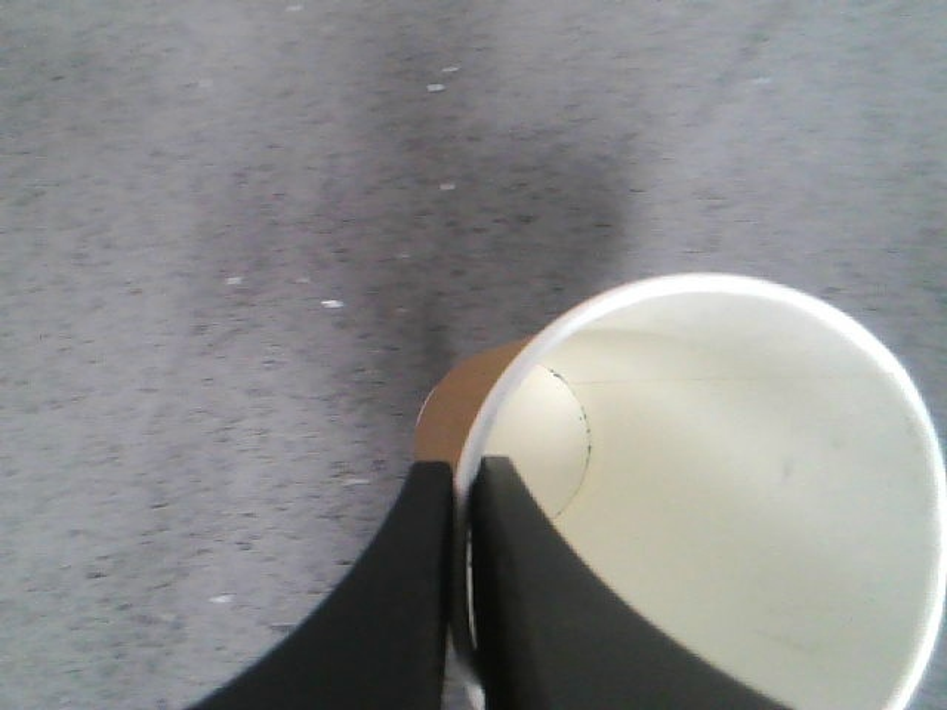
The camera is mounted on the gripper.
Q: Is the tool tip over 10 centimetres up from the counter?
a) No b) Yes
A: b) Yes
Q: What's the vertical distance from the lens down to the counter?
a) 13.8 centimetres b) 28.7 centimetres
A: b) 28.7 centimetres
